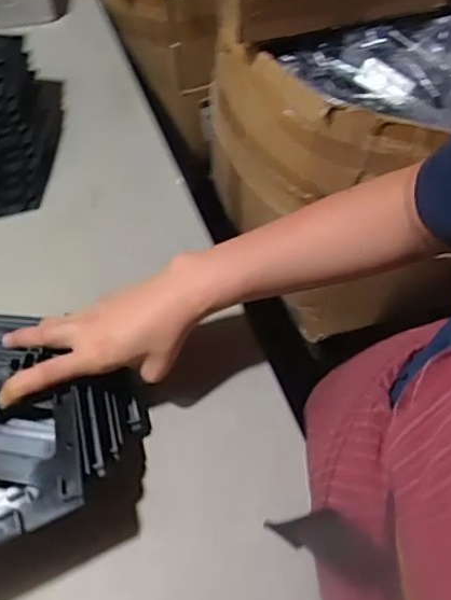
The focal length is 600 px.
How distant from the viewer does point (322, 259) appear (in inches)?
20.04

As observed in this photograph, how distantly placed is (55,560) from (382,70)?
0.58 m

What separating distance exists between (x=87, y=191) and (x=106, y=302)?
0.28 m

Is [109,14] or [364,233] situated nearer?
[364,233]

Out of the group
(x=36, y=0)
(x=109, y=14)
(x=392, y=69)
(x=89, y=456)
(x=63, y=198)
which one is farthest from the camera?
(x=109, y=14)

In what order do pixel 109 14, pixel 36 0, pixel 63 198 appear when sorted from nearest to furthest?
pixel 63 198 < pixel 36 0 < pixel 109 14

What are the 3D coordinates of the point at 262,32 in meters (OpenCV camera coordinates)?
(0.042, -0.297, 0.638)

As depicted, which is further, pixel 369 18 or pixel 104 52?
pixel 104 52

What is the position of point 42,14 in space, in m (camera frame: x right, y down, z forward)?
(-0.269, -0.418, 0.825)

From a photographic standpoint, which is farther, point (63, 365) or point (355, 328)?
point (355, 328)

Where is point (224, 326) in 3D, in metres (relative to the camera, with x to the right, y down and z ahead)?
(-0.001, 0.024, 0.601)

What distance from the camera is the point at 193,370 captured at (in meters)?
0.60

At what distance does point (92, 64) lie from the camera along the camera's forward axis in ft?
2.76

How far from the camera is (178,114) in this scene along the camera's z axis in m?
1.01

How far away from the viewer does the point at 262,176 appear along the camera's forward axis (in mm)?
765

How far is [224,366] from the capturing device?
0.60 metres

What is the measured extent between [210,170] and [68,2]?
0.38 m

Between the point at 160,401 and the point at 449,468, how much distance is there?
330mm

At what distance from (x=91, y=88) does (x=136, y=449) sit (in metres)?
0.51

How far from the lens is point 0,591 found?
0.52 meters

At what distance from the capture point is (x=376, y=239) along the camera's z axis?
50.2 cm

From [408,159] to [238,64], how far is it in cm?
22.0

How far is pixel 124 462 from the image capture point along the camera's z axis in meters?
0.56
